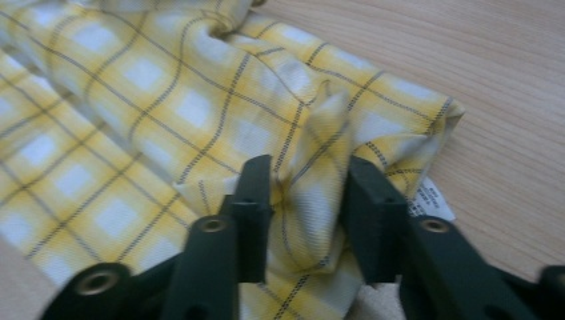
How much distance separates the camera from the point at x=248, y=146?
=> Somewhere near 11.4 cm.
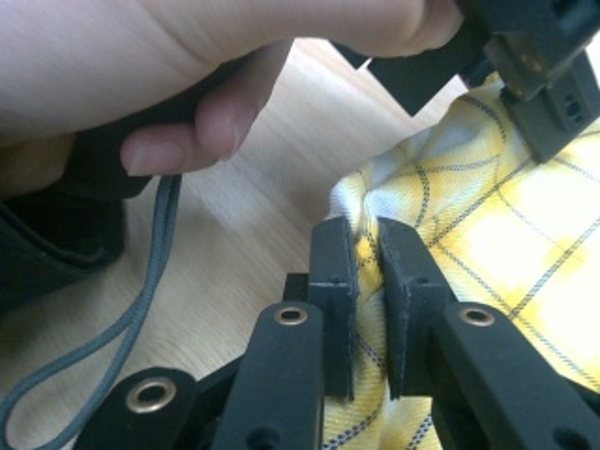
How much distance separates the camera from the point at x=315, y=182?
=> Somewhere near 15.3 cm.
